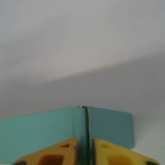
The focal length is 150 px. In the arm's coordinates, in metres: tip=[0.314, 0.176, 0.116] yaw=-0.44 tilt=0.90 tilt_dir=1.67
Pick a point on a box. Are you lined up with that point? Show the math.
Box: pixel (30, 133)
Spot straight below the gripper: (87, 147)
Offset right in the image ≈ -0.060 m
Offset up in the image ≈ 0.009 m
Image right, in the arm's axes = (cos(yaw), sin(yaw)) = (cos(-0.44), sin(-0.44)) = (0.905, -0.426)
Image up, in the arm's axes = (-sin(yaw), cos(yaw)) = (0.426, 0.905)
Move = offset right × image right + offset up × image up = -0.060 × (0.905, -0.426) + 0.009 × (0.426, 0.905) = (-0.050, 0.034) m
Goal = tip + move = (0.314, 0.176) + (-0.050, 0.034) = (0.264, 0.210) m
Length of the move = √((-0.050)² + 0.034²) = 0.060 m
Lined up (within 0.02 m)? 0.060 ≥ 0.02, so no
